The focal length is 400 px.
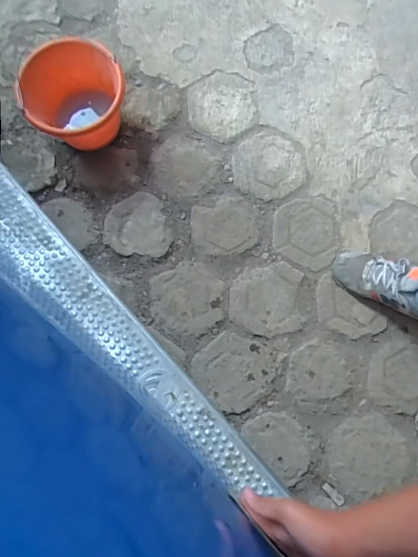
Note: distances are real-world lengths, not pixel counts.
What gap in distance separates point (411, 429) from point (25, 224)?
0.953 metres

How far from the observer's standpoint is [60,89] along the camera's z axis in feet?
3.312

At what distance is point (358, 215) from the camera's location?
100.4cm

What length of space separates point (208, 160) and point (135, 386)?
63.3 centimetres

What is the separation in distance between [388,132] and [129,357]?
873 millimetres

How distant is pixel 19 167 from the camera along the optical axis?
1064 mm

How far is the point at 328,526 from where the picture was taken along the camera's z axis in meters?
0.363

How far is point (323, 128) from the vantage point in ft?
3.480

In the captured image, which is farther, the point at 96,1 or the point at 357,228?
the point at 96,1

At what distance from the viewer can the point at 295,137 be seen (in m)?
1.056

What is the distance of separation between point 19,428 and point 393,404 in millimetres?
783

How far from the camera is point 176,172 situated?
104.4 centimetres

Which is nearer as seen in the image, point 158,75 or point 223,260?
point 223,260

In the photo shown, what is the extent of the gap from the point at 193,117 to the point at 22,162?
18.54 inches

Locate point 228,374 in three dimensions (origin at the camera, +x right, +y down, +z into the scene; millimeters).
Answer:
(45, 222, 930)

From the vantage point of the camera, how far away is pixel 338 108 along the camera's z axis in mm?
1064

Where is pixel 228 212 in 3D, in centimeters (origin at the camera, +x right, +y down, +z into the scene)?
(4.9, -16.7, 101.4)

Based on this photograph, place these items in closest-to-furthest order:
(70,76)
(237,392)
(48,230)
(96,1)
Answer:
(48,230) → (237,392) → (70,76) → (96,1)

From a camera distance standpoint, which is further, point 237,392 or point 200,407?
point 237,392

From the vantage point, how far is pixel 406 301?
0.859m

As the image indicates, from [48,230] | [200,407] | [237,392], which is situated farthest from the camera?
[237,392]

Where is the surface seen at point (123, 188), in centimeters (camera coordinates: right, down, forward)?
(-22.0, -23.1, 103.2)

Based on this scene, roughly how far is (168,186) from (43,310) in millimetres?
483
